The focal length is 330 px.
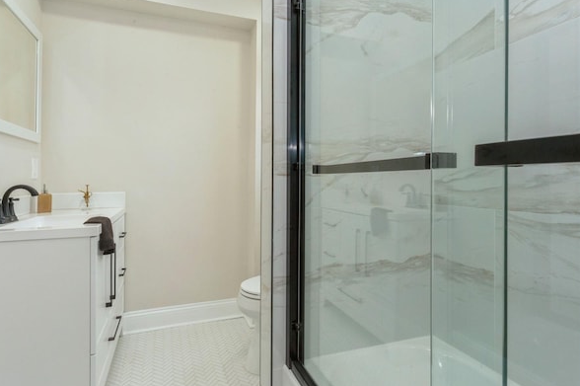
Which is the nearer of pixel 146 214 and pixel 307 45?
pixel 307 45

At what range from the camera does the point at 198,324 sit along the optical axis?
8.44 ft

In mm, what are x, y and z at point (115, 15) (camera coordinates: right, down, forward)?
(-1280, -1304, 2403)

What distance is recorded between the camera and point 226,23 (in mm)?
2621

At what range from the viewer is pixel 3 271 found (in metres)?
1.30

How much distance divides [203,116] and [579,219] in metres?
2.41

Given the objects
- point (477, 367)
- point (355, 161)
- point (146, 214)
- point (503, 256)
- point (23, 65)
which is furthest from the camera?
point (146, 214)

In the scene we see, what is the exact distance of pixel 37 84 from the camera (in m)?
2.15

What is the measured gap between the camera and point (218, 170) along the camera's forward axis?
2696 mm

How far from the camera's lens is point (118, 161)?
2422 millimetres

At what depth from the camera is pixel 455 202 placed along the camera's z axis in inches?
34.3

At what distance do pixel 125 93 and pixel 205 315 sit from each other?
72.1 inches

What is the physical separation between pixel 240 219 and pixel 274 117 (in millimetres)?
1611

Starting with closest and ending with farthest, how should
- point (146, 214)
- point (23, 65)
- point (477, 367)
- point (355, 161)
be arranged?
point (477, 367)
point (355, 161)
point (23, 65)
point (146, 214)

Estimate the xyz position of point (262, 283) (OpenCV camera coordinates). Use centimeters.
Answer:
(-12, 39, 138)

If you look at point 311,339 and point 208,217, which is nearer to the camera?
point 311,339

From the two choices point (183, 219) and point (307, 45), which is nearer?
point (307, 45)

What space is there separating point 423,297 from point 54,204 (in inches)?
94.1

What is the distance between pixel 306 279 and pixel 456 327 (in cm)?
56

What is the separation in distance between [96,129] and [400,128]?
7.30 ft

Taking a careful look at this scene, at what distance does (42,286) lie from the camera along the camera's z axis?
4.43ft

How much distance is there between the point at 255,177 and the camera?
2.60 meters

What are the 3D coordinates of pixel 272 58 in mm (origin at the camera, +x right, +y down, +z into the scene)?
(-68, -528, 1289)
